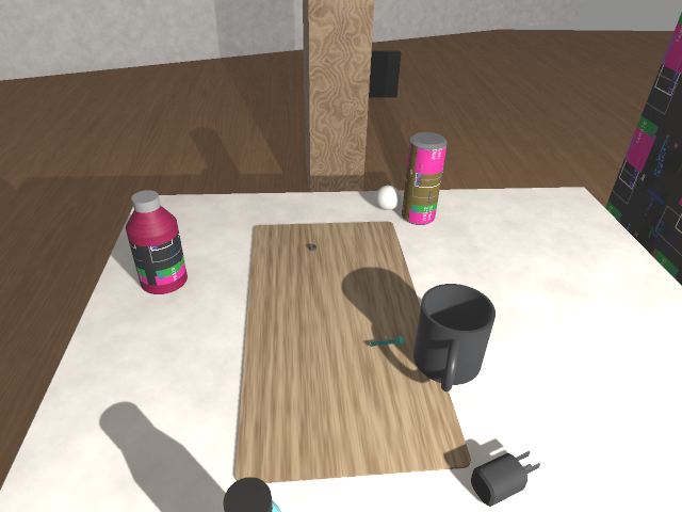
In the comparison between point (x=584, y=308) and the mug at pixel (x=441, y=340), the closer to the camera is the mug at pixel (x=441, y=340).
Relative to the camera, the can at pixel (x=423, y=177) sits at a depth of 735 millimetres.
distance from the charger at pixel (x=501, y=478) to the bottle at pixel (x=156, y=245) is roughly 441 millimetres
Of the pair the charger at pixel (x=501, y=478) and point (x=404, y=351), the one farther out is point (x=404, y=351).
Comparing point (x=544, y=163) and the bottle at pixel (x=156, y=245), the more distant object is point (x=544, y=163).
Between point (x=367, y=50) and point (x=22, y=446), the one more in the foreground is point (x=22, y=446).
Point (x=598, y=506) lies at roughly 434 millimetres from the camera.
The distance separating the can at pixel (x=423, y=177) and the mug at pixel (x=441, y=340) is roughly 307 millimetres.
